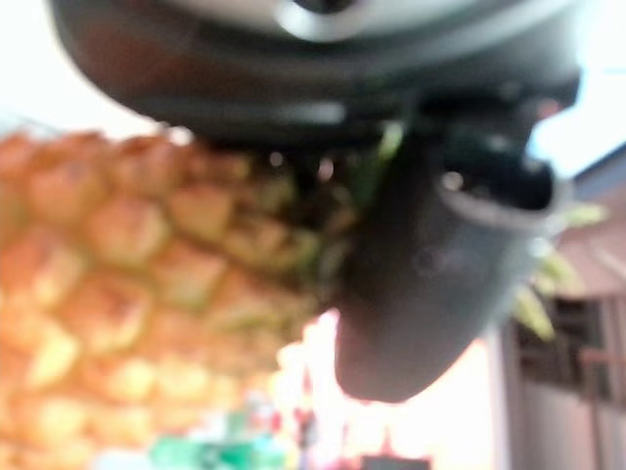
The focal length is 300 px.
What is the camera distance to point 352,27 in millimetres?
43

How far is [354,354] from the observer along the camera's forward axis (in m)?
0.079

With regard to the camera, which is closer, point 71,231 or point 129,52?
point 129,52

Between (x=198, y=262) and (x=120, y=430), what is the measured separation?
5.0 centimetres

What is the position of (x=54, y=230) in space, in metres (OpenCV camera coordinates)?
(-0.062, -0.004, 0.067)

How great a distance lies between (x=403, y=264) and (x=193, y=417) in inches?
3.06

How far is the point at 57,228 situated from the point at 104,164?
0.86 inches

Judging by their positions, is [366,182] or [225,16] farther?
[366,182]

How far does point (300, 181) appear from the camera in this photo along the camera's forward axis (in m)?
0.088

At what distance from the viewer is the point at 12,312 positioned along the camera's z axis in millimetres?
61

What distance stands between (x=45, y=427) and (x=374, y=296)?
0.084m

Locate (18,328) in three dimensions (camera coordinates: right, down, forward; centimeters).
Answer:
(-6.5, 1.7, 6.2)

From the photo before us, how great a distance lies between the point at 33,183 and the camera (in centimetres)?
7.2

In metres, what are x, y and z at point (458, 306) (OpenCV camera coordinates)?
(0.027, 0.012, 0.060)

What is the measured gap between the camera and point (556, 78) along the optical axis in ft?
0.163

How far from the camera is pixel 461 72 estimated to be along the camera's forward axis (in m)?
0.047

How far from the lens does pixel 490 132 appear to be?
0.054 meters

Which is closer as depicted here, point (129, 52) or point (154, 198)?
point (129, 52)

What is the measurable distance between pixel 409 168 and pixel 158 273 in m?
0.062

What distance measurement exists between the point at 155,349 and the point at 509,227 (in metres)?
0.081

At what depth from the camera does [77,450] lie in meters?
0.075
